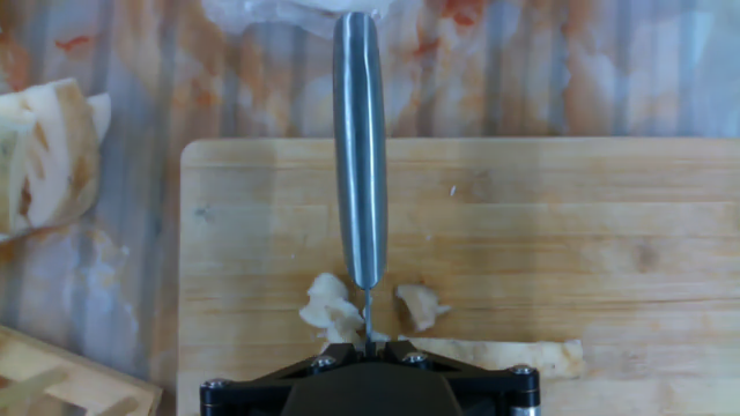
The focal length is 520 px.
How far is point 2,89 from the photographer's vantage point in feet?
0.921
